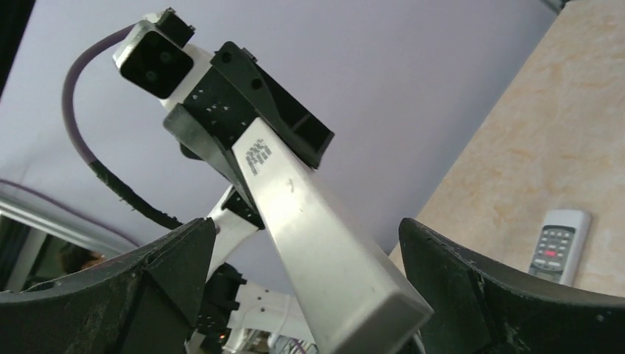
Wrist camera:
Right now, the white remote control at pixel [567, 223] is 17.7 inches from the gripper tips.
